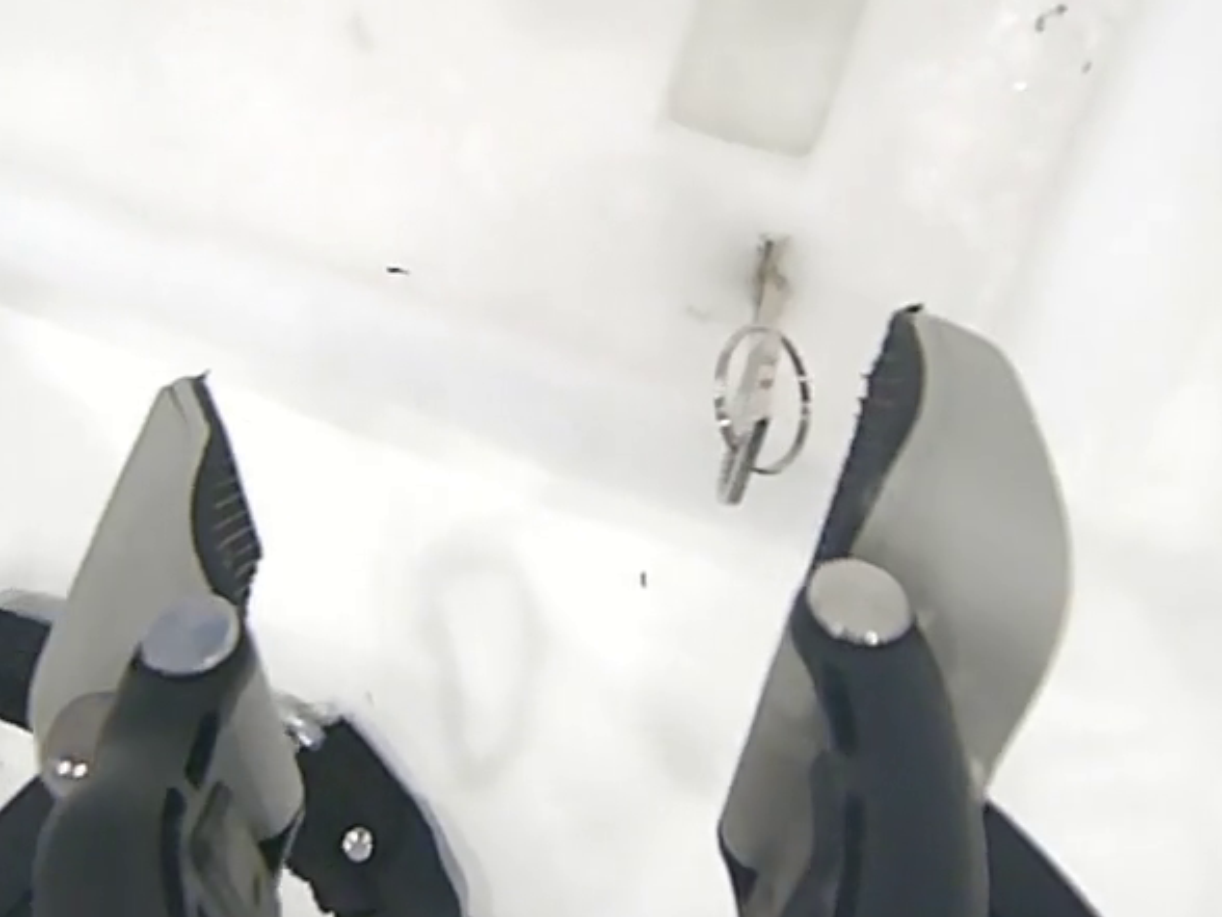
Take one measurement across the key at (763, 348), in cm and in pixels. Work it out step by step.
True span ≈ 3.9 cm
Edges: (763, 238), (763, 477)
Apparent span = 477 - 238 = 239 px
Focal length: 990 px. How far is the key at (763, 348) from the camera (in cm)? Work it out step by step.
Depth = focal length * true span / apparent span = 990 * 3.9 / 239 = 16.2 cm
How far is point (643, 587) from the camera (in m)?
0.215
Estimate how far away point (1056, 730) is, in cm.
20.0
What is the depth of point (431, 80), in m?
0.160
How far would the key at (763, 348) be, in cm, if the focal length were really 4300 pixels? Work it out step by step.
Depth = focal length * true span / apparent span = 4300 * 3.9 / 239 = 70.2 cm
